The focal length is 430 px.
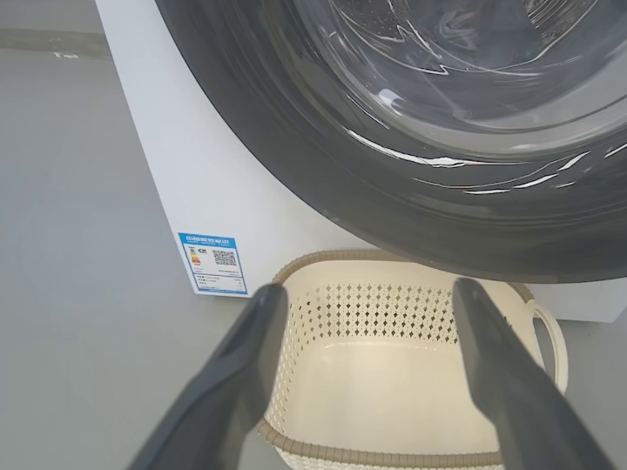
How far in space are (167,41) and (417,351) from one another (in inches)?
17.28

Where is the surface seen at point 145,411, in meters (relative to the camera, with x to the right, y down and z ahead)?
(-0.181, 0.195, 0.509)

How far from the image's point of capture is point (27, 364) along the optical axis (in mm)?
560

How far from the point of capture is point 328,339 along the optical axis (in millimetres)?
552

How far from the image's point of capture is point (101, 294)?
0.630 meters

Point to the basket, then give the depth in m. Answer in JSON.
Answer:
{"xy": [383, 384], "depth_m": 0.517}

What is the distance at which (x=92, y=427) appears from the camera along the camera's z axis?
0.500 m

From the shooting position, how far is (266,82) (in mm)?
340

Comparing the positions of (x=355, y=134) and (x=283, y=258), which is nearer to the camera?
(x=355, y=134)

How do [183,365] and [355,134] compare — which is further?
[183,365]

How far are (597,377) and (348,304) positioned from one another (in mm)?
328

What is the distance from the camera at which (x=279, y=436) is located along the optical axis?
345mm

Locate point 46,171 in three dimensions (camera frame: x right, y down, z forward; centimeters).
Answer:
(-44.7, -10.8, 78.7)

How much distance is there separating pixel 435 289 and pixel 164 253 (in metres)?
0.403

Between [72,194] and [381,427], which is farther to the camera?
[72,194]

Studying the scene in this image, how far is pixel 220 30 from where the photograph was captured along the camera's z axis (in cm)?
31.8

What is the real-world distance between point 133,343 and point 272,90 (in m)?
0.388

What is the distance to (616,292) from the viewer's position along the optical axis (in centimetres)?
48.4
